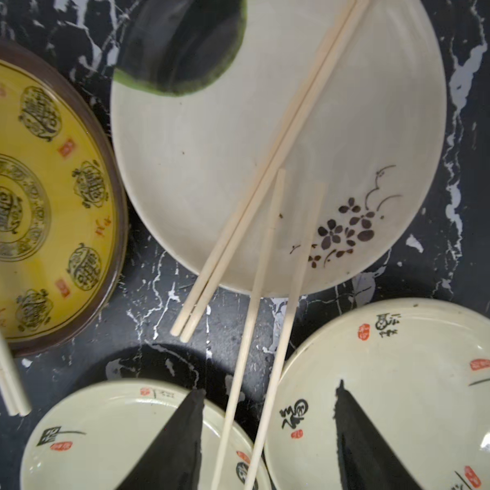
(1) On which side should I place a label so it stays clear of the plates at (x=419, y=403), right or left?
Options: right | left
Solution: left
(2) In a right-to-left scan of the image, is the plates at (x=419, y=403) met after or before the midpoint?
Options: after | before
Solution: before
